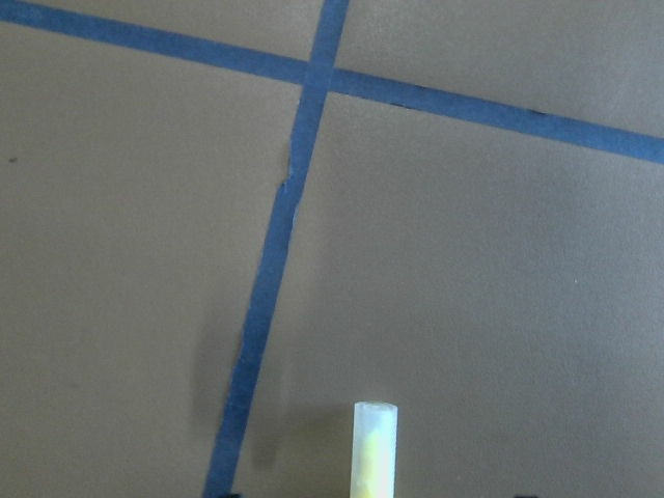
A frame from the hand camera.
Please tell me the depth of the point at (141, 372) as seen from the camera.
approximately 18.2 centimetres
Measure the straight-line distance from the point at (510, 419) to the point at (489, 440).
approximately 1.1 centimetres
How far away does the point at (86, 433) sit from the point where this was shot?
approximately 18.0 centimetres
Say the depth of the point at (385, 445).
approximately 17.5 centimetres
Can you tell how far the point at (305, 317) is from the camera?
approximately 18.4 centimetres
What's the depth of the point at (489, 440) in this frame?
approximately 18.0 centimetres
